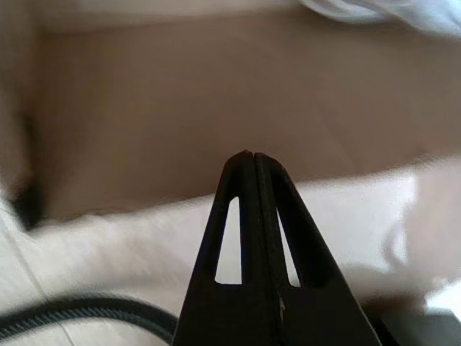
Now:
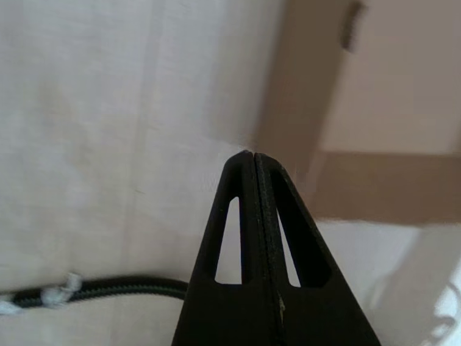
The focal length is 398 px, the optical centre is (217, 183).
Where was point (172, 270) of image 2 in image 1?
[108, 284]
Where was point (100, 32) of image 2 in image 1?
out of view
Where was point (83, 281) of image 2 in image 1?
out of view
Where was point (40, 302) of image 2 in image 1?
out of view
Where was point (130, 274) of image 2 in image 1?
[55, 297]
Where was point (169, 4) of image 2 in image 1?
out of view
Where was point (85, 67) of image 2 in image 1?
out of view
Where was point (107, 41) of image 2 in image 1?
out of view
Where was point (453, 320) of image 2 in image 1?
out of view
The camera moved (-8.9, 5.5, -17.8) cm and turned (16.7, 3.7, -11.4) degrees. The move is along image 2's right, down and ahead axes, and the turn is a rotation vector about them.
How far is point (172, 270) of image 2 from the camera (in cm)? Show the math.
Match in image 1: (108, 284)
Lens distortion: small
Without the rotation = (108, 284) rotated by (-16.7, -3.7, 11.4) degrees = (31, 393)
Shift in x = 31 - 172 = -141 px
Pixels from centre = 31 - 217 = -186 px
Depth = (focal length * move right - pixels from centre * move ahead) / shift = (398 * (-8.9) - (-186) * (-17.8)) / (-141) = (-3542.2 - 3310.8) / (-141) = -6853 / (-141) = 48.6 cm
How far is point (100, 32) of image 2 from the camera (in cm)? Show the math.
Match in image 1: out of view, so can't triangulate
Depth by eye ≈ 34.6 cm
